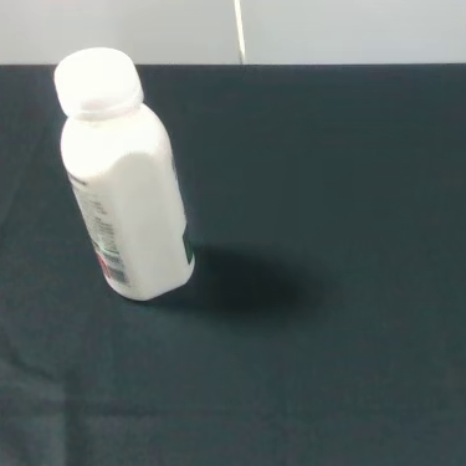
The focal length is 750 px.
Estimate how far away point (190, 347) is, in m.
0.459
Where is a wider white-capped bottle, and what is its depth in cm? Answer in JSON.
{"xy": [116, 142], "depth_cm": 39.7}
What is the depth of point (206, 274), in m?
0.500
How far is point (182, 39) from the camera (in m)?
0.680
